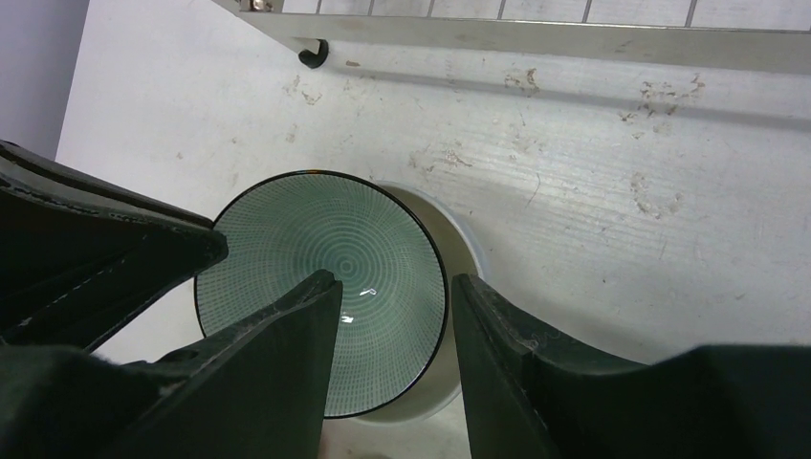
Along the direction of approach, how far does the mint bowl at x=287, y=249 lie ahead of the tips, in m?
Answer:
0.037
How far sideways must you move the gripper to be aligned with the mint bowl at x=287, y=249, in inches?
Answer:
left: 2.0
